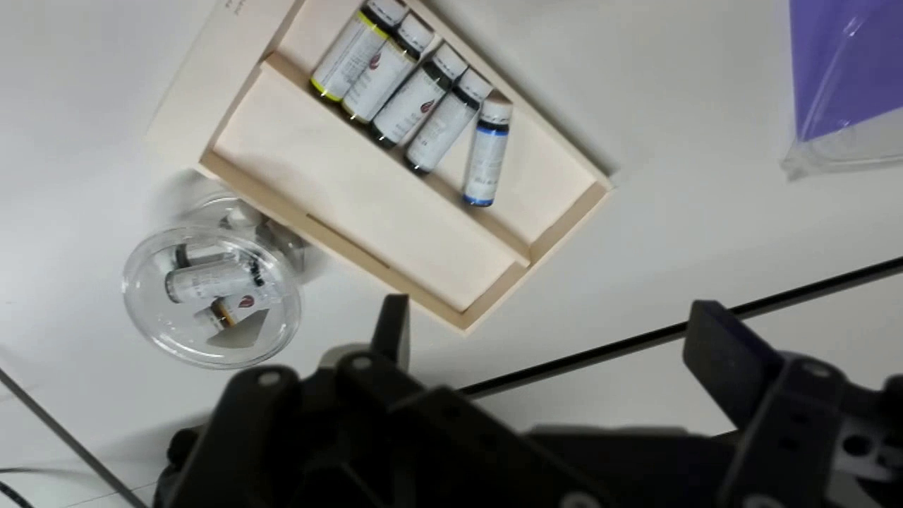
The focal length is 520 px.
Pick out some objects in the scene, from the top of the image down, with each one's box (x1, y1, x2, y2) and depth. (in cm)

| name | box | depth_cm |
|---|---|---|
| wooden tray | [147, 0, 612, 332] | 36.6 |
| small glass vial | [310, 0, 408, 102] | 32.8 |
| clear plastic container | [782, 0, 903, 179] | 37.6 |
| small glass vial | [342, 13, 433, 124] | 34.0 |
| small glass vial | [370, 44, 467, 149] | 34.6 |
| small glass vial | [405, 68, 492, 176] | 35.5 |
| small glass vial | [462, 91, 513, 207] | 36.9 |
| clear plastic container | [122, 195, 303, 369] | 36.0 |
| small glass vial | [153, 241, 231, 275] | 36.2 |
| small glass vial | [164, 259, 264, 303] | 35.7 |
| small glass vial | [194, 289, 268, 337] | 39.0 |

